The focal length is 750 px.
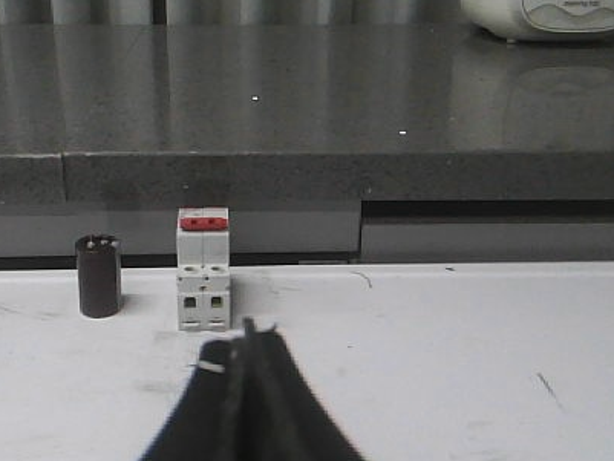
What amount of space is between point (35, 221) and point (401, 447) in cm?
32.4

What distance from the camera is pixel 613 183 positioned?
59.8 cm

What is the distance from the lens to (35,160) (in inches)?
21.04

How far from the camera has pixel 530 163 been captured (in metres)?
0.582

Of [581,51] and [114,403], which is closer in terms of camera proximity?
[114,403]

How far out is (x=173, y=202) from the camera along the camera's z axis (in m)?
0.566

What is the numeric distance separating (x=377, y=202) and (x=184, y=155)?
6.36 inches

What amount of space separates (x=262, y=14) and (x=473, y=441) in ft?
2.858

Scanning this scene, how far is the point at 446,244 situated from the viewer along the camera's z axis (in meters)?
0.623

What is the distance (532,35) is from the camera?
0.990 meters

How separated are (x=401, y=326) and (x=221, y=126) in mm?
224

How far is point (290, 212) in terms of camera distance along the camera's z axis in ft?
1.948

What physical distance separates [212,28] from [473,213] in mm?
637

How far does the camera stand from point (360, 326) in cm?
52.4

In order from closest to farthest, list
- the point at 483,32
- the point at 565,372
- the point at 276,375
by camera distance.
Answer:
1. the point at 276,375
2. the point at 565,372
3. the point at 483,32

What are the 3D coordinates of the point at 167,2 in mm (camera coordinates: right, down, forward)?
(-213, -350, 1128)

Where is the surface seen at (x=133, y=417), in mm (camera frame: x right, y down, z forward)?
(-98, 105, 425)

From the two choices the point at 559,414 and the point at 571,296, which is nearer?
the point at 559,414

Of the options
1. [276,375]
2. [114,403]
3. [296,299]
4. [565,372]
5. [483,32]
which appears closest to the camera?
[276,375]

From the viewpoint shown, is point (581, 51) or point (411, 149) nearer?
point (411, 149)

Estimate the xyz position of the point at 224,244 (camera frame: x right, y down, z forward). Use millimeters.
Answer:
(-55, 9, 499)

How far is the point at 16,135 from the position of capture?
0.577 m

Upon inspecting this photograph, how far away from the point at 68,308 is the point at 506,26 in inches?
27.97
